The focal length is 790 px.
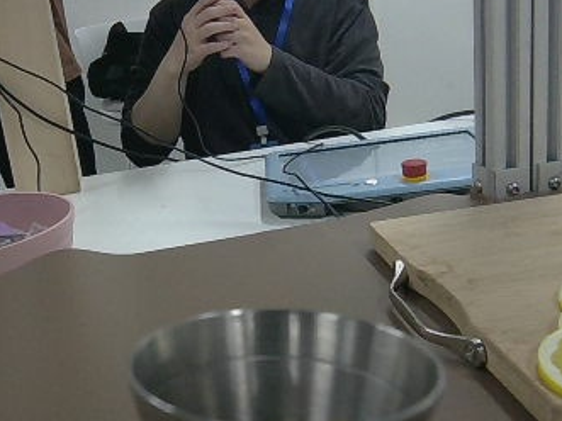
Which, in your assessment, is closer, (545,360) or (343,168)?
(545,360)

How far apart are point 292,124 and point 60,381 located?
1.007 meters

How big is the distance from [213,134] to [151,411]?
50.94 inches

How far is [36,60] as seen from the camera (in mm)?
1095

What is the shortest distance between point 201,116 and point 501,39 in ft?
2.998

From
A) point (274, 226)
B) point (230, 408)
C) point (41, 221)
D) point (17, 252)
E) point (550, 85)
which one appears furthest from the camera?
point (274, 226)

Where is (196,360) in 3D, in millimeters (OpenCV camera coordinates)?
(-20, 35, 183)

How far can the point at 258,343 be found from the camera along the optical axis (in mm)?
191

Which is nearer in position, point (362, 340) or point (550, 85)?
point (362, 340)

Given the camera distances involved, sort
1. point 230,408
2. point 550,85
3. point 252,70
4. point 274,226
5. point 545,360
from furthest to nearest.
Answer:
point 252,70
point 274,226
point 550,85
point 545,360
point 230,408

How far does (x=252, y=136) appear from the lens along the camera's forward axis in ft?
4.656

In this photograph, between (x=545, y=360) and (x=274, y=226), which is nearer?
(x=545, y=360)

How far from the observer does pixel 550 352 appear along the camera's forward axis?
344mm

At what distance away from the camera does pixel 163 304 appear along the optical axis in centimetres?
48.7

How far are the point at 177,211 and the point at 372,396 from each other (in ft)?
2.809

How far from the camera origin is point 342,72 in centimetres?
140.7

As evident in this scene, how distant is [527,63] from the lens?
572 mm

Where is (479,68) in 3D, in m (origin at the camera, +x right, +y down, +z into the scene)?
(0.142, -0.102, 0.584)

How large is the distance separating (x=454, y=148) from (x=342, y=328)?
890 millimetres

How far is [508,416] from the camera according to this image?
0.345 metres

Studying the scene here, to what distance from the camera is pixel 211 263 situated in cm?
54.5

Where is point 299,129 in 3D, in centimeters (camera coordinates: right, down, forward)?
(3.1, -14.0, 137.7)

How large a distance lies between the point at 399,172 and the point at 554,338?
0.632 metres
